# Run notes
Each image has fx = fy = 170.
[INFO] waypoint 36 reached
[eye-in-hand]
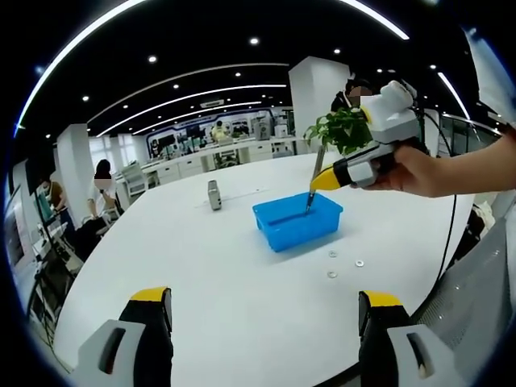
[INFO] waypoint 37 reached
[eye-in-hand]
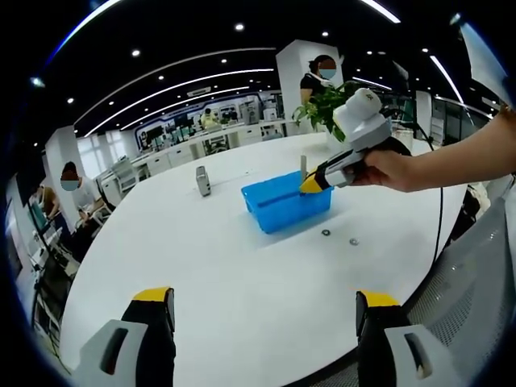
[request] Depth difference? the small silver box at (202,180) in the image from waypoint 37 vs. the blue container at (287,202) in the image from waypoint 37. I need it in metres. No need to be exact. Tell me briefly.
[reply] Something like 0.2 metres.
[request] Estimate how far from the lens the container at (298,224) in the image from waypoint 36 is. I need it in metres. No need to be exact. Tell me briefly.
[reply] Roughly 0.3 metres from the viewpoint.
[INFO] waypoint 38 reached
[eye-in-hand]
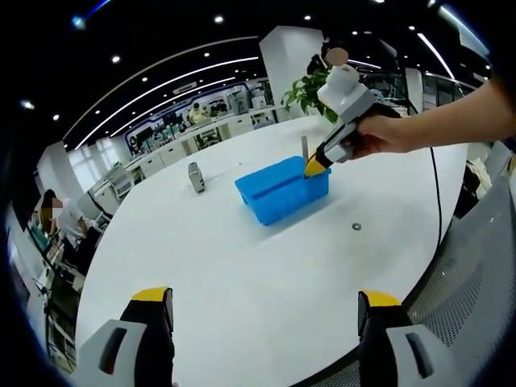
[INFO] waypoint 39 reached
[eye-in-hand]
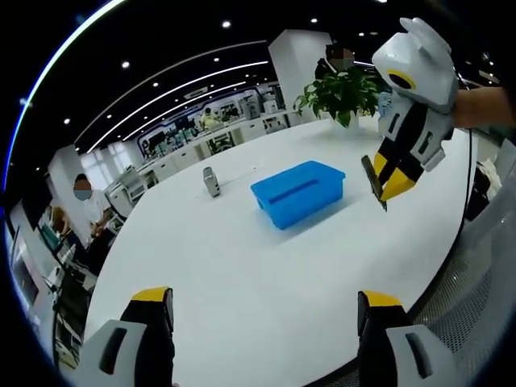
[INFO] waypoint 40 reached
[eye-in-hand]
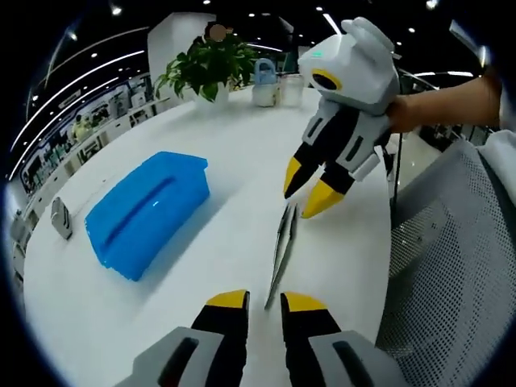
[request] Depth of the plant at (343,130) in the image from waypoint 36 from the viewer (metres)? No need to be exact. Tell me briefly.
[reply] Approximately 0.6 metres.
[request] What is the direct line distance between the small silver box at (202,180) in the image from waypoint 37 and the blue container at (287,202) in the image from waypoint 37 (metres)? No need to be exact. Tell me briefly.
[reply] The distance is about 0.3 metres.
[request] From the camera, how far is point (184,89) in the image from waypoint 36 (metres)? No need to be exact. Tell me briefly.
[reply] Roughly 3.3 metres from the viewpoint.
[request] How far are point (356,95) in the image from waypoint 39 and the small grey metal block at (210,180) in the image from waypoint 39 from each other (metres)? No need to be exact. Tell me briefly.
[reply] About 0.6 metres apart.
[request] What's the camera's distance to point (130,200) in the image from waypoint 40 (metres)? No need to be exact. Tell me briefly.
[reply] It's 0.2 metres away.
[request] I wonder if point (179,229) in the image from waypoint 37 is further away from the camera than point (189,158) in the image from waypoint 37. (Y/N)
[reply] N.
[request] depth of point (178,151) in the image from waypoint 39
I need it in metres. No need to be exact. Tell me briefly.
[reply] Around 2.3 metres.
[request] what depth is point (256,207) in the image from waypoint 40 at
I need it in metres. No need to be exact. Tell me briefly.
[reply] Point (256,207) in the image from waypoint 40 sits about 0.2 metres away.
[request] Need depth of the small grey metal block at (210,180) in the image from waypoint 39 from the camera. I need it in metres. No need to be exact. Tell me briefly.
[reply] Roughly 0.5 metres from the viewpoint.
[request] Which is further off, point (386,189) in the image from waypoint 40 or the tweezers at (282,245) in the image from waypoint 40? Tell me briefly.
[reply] Point (386,189) in the image from waypoint 40 sits farther back.
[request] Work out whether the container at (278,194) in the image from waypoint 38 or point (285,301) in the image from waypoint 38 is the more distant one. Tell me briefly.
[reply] It's the container at (278,194) in the image from waypoint 38.
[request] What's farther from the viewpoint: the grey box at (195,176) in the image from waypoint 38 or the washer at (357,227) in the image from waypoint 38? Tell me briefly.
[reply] That would be the grey box.
